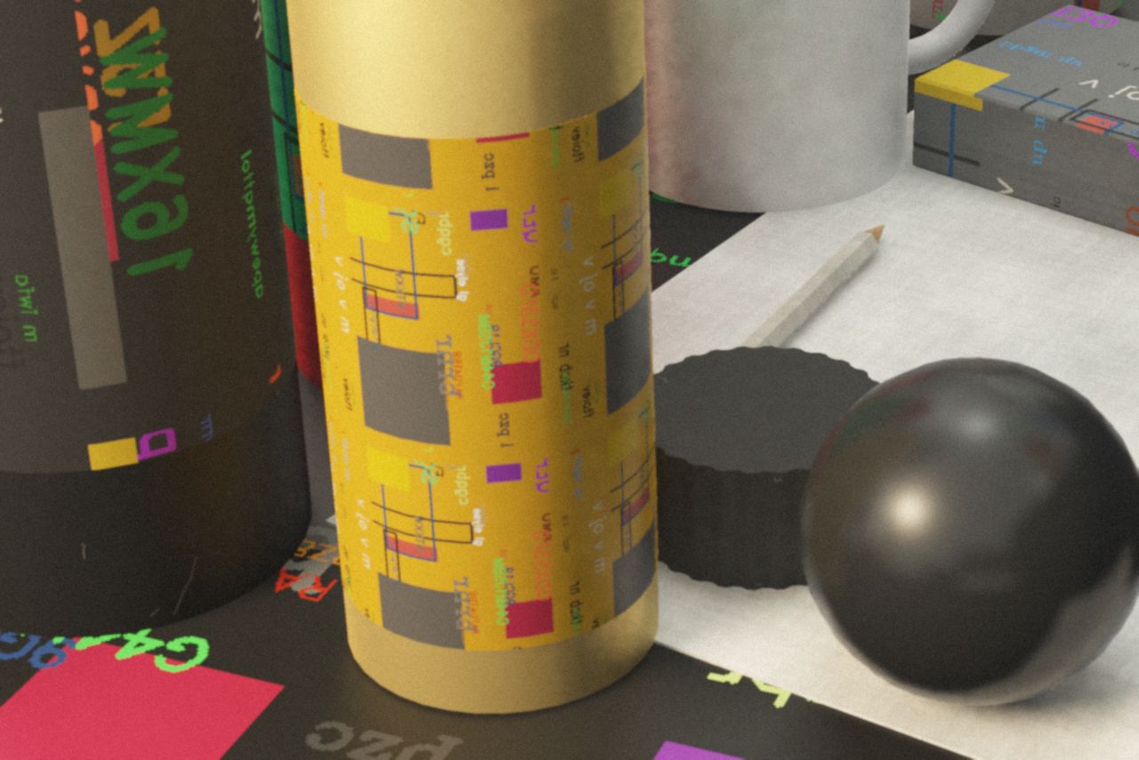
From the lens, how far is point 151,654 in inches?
20.31

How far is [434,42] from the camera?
0.426 metres

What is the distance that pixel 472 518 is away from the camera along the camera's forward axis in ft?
1.544

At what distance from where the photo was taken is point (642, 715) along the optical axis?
0.491 metres

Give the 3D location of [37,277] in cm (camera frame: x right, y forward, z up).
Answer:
(-10.2, 48.2, 2.0)

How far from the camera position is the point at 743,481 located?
51.5 centimetres

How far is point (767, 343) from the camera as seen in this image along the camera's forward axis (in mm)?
612

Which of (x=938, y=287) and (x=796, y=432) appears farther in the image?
(x=938, y=287)

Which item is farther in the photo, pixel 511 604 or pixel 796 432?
pixel 796 432

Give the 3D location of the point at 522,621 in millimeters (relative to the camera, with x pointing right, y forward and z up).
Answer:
(-9, 482, -46)

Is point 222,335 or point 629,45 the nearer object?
point 629,45

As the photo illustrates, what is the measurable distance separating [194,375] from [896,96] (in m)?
0.267

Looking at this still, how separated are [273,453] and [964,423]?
0.505 ft

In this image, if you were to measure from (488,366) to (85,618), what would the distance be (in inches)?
4.70

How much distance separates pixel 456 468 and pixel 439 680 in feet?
0.163

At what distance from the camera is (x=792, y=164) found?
68.5 cm

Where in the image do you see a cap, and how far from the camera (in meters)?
[743,458], 0.519 meters

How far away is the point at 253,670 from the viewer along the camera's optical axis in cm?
50.9
